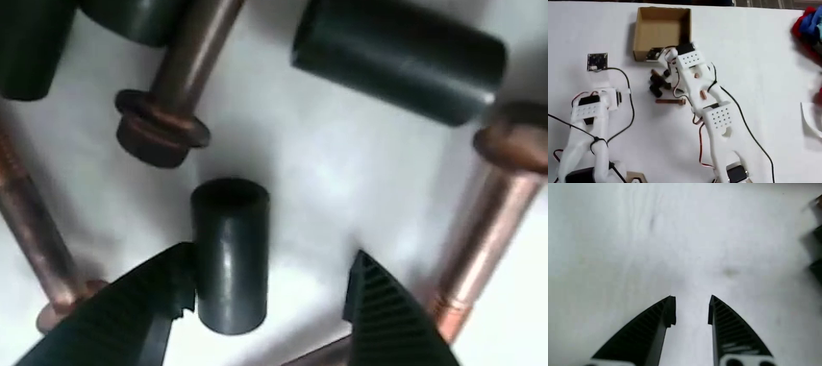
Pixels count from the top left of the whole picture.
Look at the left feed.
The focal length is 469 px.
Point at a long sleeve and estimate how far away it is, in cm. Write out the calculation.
Location: (398, 46)
Edge pixels: (302, 14), (497, 91)
Size in the image = sqrt((497 - 302)^2 + (91 - 14)^2) = 210 px
True size ≈ 4.2 cm
Distance = focal length * true size / size in the image = 469 * 4.2 / 210 = 9.4 cm
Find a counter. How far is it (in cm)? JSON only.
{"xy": [318, 183], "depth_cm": 12.4}
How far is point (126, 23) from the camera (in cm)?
9.2
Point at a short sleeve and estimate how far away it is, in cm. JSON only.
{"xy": [231, 252], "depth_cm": 11.9}
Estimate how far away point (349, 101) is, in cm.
11.3
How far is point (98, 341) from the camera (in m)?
0.094
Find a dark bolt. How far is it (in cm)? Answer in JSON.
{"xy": [182, 58], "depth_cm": 9.8}
